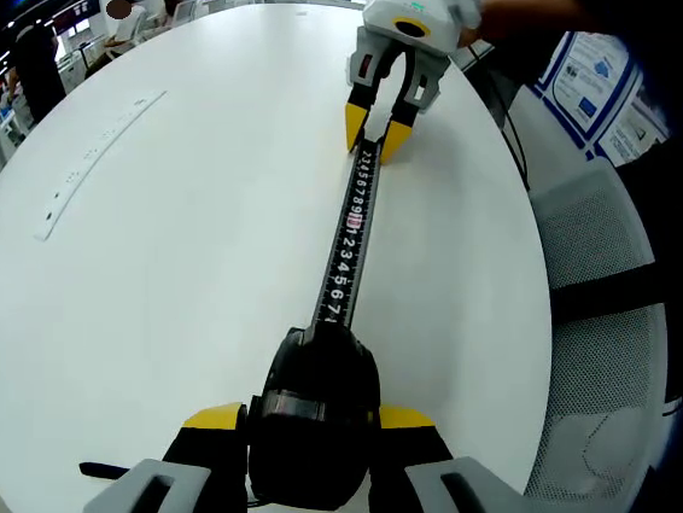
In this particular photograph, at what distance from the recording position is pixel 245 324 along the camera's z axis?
0.159 meters

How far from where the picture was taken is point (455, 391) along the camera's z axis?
0.527ft

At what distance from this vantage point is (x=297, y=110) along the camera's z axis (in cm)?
27.4

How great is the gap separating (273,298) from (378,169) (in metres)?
0.156

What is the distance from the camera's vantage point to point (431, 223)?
22.4 cm

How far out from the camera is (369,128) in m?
0.276

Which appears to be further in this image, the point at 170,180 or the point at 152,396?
the point at 170,180

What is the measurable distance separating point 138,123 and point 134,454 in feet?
1.297

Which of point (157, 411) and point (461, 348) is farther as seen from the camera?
point (461, 348)

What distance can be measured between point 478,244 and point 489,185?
0.348 feet

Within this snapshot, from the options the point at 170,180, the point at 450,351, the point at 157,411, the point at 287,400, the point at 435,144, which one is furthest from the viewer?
the point at 435,144

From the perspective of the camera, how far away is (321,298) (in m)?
0.170

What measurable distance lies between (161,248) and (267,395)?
163 millimetres

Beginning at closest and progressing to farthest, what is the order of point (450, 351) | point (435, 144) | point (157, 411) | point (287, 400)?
point (287, 400) → point (157, 411) → point (450, 351) → point (435, 144)

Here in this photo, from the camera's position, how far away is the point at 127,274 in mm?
155

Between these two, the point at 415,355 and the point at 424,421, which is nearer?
the point at 424,421

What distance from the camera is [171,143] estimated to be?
0.742ft

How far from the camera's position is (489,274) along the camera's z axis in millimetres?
213

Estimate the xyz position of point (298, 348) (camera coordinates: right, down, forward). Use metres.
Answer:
(-0.016, 0.034, 0.090)

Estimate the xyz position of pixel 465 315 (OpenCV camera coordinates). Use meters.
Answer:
(0.103, 0.046, 0.189)

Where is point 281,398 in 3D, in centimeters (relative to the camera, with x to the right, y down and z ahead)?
(-1.9, 4.6, 7.3)

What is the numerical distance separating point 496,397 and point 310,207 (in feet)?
0.746

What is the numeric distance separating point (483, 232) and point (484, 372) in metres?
0.137
